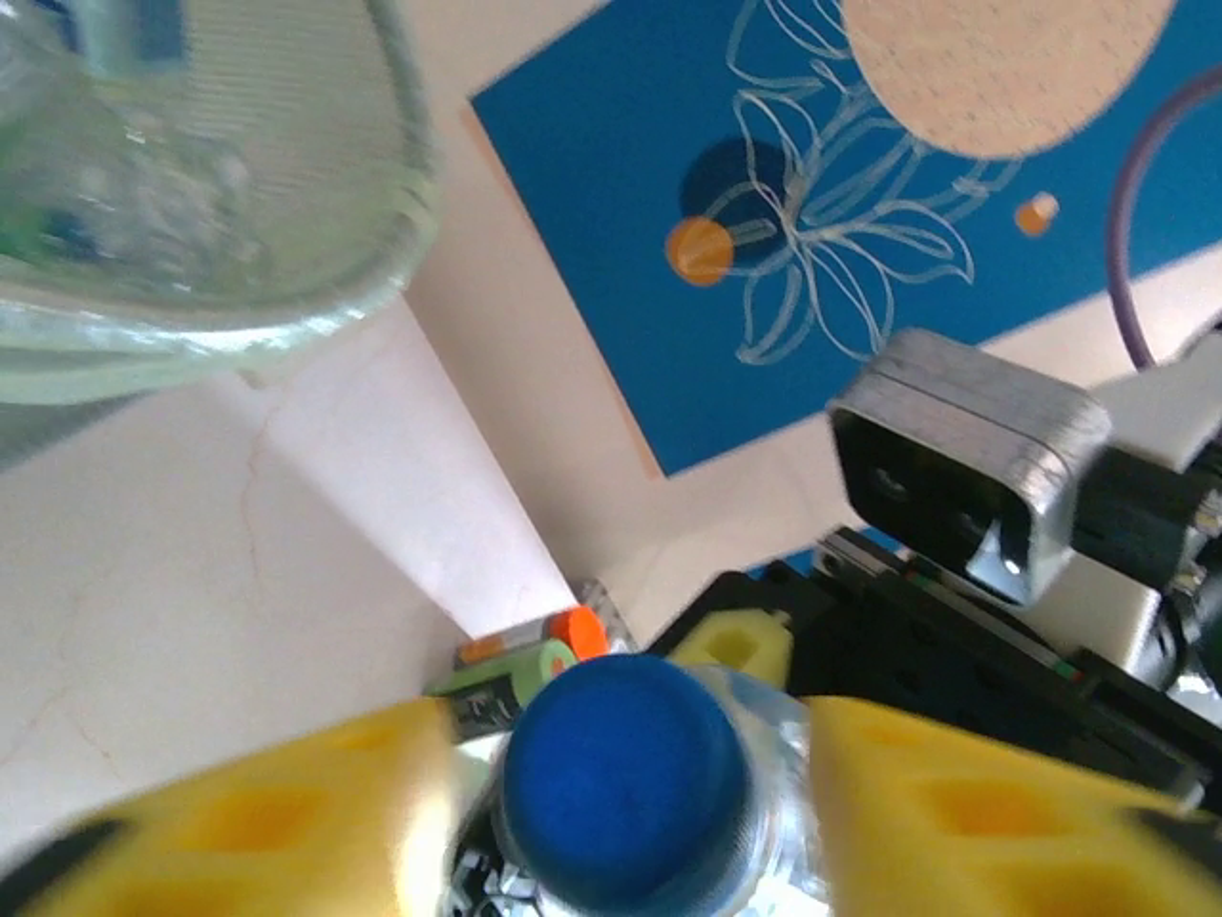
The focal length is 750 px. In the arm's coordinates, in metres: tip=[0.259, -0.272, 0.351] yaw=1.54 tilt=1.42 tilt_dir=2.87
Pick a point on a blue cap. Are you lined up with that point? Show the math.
Blue cap: pixel (625, 765)
Going straight down, the gripper lands at: (624, 737)
Offset right in the picture ~ -0.004 m
Offset up in the picture ~ -0.006 m
Picture right, in the arm's axes = (cos(yaw), sin(yaw)) = (cos(1.54), sin(1.54)) = (0.031, 1.000)
Picture up, in the arm's axes = (-sin(yaw), cos(yaw)) = (-1.000, 0.031)
Move = offset right * picture right + offset up * picture up = -0.004 * (0.031, 1.000) + (-0.006) * (-1.000, 0.031) = (0.006, -0.004) m
Goal = tip + move = (0.259, -0.272) + (0.006, -0.004) = (0.265, -0.276) m
Distance to move = sqrt(0.006**2 + (-0.004)**2) = 0.007 m
Lined up (within 0.02 m)? 0.007 < 0.02, so yes
